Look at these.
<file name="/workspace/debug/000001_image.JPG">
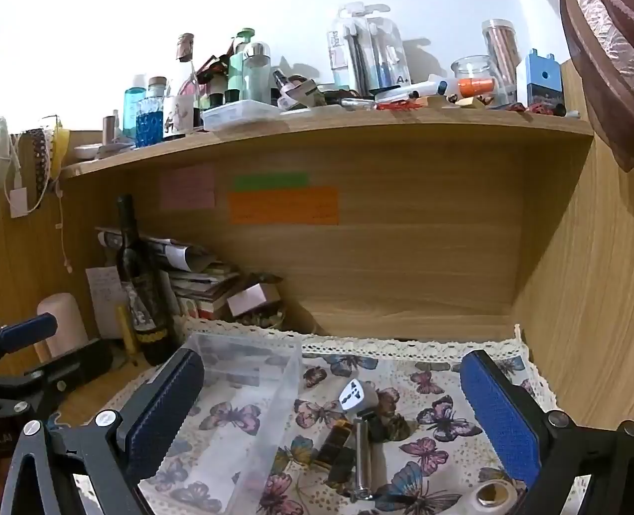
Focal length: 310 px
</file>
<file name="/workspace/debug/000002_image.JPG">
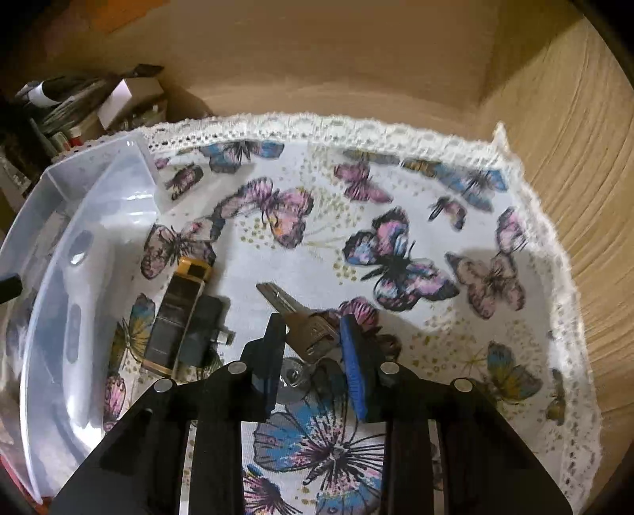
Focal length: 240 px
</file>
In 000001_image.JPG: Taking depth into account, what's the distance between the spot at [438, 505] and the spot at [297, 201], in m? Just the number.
0.484
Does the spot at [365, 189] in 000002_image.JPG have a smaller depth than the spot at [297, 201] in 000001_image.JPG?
Yes
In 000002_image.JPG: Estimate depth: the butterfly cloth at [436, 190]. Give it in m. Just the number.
0.190
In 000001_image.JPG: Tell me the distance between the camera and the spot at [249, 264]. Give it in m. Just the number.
0.582
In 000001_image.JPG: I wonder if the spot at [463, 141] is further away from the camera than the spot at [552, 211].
Yes
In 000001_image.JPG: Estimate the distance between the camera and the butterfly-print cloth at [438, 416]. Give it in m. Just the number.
0.325
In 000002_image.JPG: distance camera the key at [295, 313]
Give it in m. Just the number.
0.138
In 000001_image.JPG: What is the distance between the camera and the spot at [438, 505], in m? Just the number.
0.202
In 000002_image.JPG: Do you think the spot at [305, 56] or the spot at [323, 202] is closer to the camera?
spot at [323, 202]
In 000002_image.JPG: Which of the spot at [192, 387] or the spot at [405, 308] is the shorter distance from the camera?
spot at [192, 387]
